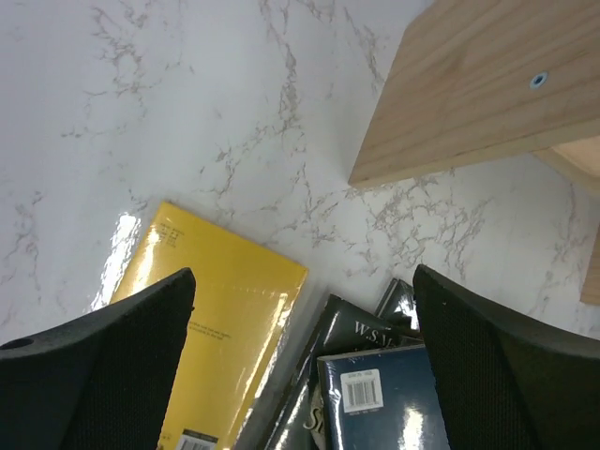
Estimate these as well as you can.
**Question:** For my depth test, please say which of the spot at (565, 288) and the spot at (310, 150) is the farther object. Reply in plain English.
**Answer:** It's the spot at (565, 288).

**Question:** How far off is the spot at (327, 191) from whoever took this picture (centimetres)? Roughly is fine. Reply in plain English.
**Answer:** It's 38 cm away.

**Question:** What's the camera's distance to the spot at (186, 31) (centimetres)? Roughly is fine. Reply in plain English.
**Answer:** The spot at (186, 31) sits about 34 cm away.

